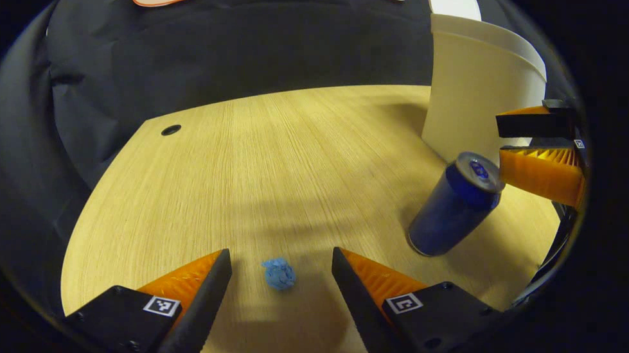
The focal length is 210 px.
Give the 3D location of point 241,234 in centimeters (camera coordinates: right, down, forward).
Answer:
(-7.4, 7.1, 19.8)

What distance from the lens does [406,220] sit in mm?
217

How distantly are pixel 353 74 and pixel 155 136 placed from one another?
21.88 inches

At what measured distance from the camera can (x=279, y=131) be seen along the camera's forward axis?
35.6cm

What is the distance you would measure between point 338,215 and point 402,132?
0.24 m

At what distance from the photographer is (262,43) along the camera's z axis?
0.37 m

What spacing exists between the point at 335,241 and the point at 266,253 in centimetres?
6.9

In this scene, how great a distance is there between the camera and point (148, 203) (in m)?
0.22

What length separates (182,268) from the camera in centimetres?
10.1

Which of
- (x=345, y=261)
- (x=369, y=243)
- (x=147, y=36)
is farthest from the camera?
(x=147, y=36)

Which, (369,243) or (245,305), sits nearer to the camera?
(245,305)

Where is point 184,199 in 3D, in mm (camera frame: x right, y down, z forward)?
(-168, 36, 229)

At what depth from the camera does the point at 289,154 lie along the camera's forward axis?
0.30 m

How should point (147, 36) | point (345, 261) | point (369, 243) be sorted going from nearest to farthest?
1. point (345, 261)
2. point (369, 243)
3. point (147, 36)

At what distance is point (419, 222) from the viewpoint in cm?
18.0

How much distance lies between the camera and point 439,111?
0.28m

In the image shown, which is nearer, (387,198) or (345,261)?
(345,261)

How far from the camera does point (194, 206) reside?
22.2 centimetres

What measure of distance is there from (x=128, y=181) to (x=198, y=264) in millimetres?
280

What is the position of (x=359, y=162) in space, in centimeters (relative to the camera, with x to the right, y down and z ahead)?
(6.6, -2.3, 29.4)

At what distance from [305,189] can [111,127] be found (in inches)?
21.36

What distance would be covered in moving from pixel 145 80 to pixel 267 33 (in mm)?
331

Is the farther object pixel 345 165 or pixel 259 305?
pixel 345 165
